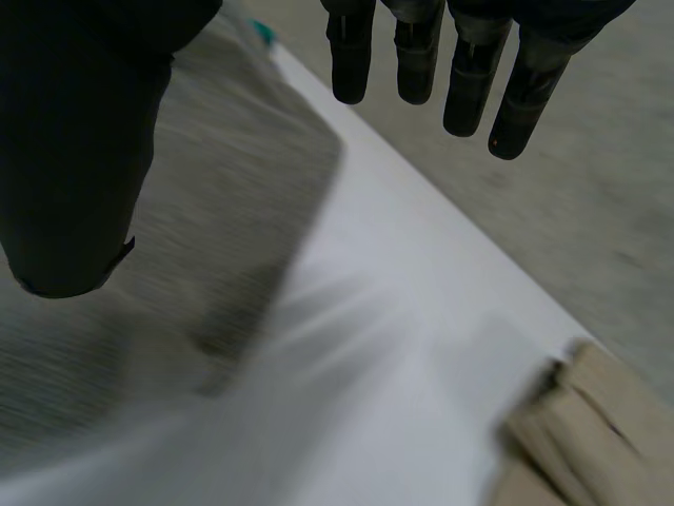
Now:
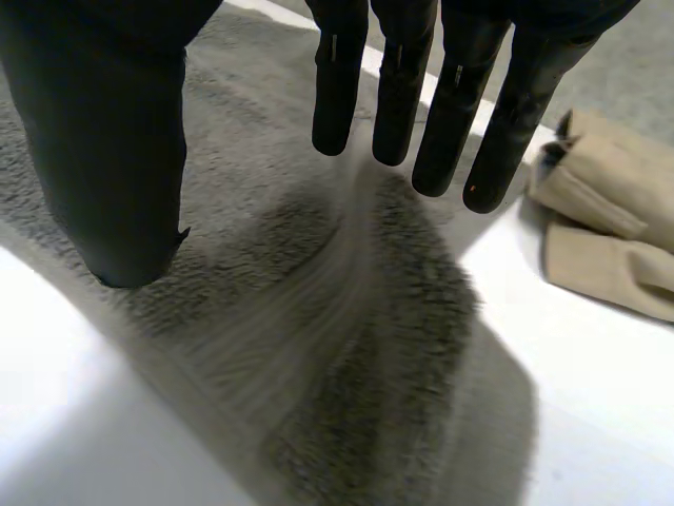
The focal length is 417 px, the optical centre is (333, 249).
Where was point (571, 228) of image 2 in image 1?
[532, 472]
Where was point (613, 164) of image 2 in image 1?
[581, 435]
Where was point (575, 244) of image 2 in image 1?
[526, 493]
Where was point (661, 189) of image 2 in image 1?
[620, 480]
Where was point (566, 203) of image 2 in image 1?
[530, 449]
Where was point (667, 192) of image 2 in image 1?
[624, 486]
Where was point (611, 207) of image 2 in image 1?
[568, 475]
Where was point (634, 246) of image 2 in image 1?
out of view
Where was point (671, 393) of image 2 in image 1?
out of view
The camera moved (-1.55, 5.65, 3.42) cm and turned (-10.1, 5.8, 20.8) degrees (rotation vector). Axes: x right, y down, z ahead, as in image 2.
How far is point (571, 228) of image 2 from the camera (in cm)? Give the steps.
Match in image 1: (532, 472)
Lens distortion: small
With the camera's turn undone = (532, 472) rotated by (10.1, -5.8, -20.8) degrees = (520, 311)
Disparity in y = 311 - 228 = 83 px
Pixels from centre = 311 - 249 = 62 px
Depth = (focal length · move down - pixels from centre · move ahead) / disparity = (417 · 5.65 - 62 · 3.42) / 83 = (2356.05 - 212.04) / 83 = 2144.01 / 83 = 25.8 cm
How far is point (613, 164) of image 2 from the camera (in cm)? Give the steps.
Match in image 1: (581, 435)
Lens distortion: small
With the camera's turn undone = (581, 435) rotated by (10.1, -5.8, -20.8) degrees = (551, 265)
Disparity in y = 265 - 164 = 101 px
Pixels from centre = 265 - 249 = 16 px
Depth = (focal length · move down - pixels from centre · move ahead) / disparity = (417 · 5.65 - 16 · 3.42) / 101 = (2356.05 - 54.72) / 101 = 2301.33 / 101 = 22.8 cm
